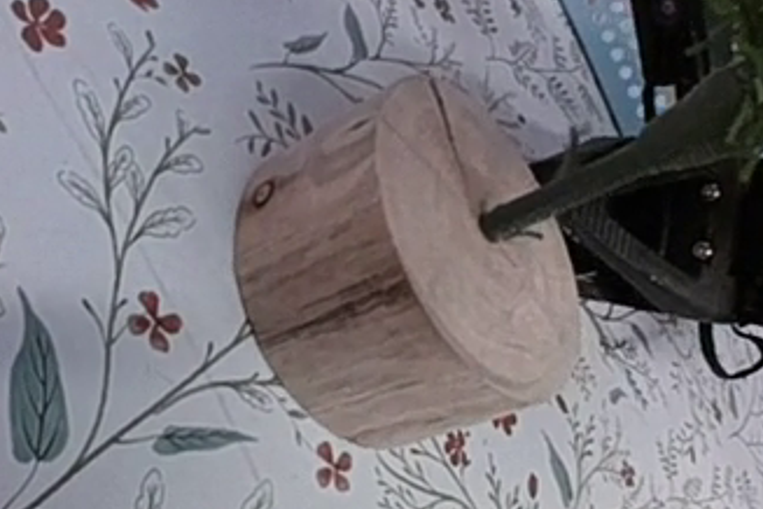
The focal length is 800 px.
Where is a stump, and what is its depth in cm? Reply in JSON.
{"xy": [407, 328], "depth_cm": 17.9}
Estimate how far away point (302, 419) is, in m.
0.199
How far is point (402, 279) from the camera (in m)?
0.174
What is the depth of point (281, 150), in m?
0.238
